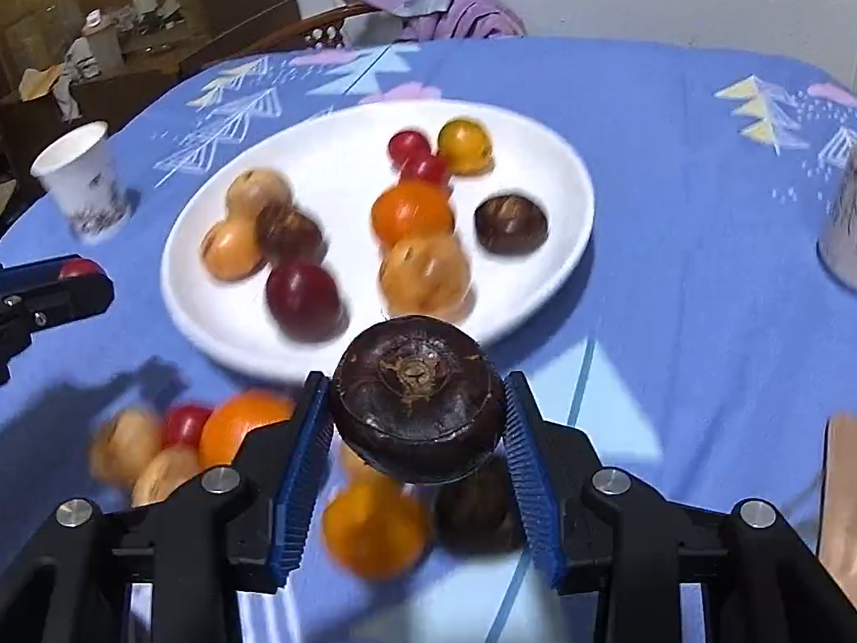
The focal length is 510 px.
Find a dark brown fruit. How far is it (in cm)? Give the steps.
Location: (417, 392)
Endpoints: (346, 351), (493, 449)
Size in pixels = √((493 − 346)² + (449 − 351)²) = 177 px
Real size ≈ 4.2 cm
Distance = focal length × real size ÷ size in pixels = 510 × 4.2 ÷ 177 = 12.1 cm
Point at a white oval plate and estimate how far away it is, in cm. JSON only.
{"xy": [335, 166], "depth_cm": 37.4}
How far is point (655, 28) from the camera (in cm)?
112.9
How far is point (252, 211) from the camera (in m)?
0.305
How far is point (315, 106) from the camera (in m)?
0.493
